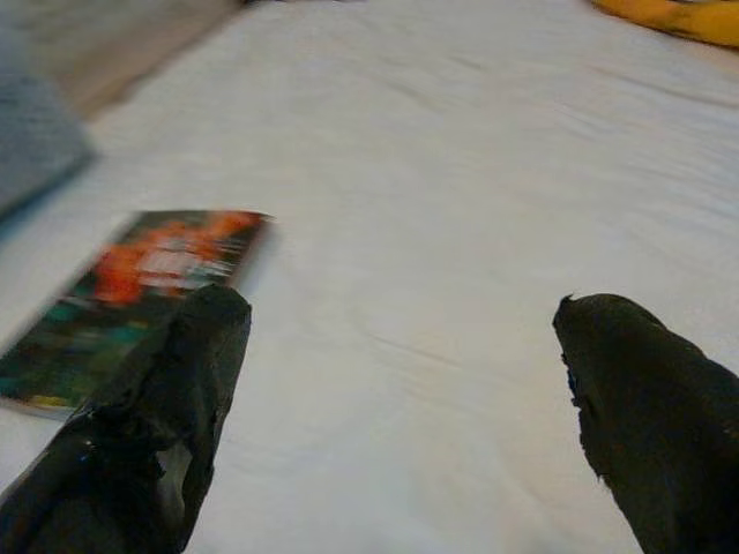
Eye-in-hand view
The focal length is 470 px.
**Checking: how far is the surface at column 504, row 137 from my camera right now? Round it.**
about 48 cm

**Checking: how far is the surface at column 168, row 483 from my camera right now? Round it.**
about 6 cm

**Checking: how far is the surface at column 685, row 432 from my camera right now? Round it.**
about 6 cm

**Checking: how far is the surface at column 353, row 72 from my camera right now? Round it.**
about 65 cm

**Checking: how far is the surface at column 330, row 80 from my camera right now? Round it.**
about 64 cm

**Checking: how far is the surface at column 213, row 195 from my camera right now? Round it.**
about 45 cm

